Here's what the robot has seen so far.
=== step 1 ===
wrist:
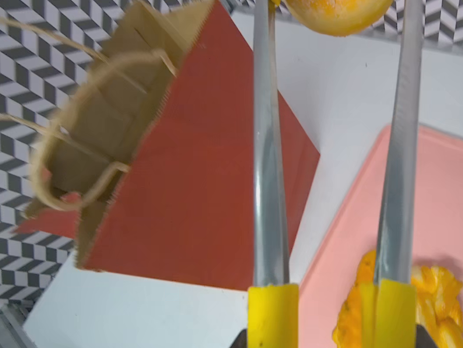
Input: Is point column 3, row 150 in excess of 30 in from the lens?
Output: no
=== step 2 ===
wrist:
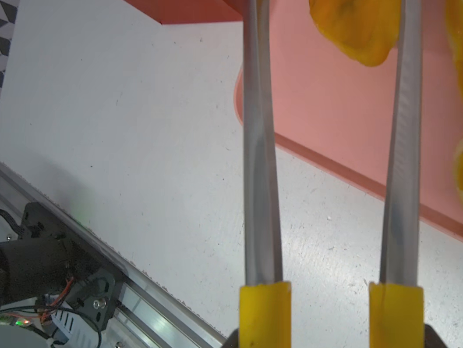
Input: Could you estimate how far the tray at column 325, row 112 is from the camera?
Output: roughly 8.7 in
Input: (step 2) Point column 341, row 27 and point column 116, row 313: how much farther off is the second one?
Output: roughly 8.7 in
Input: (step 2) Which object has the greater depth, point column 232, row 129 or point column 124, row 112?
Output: point column 124, row 112
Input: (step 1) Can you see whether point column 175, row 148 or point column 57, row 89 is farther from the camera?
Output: point column 57, row 89
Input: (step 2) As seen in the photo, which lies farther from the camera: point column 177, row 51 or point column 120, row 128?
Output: point column 120, row 128
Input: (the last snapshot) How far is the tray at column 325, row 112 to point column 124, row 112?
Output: roughly 9.2 in
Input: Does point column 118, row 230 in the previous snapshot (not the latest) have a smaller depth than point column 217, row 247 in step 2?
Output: yes
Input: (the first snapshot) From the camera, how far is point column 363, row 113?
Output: roughly 17.1 in
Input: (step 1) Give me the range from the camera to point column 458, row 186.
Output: roughly 13.0 in
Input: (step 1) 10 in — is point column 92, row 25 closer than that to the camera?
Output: no
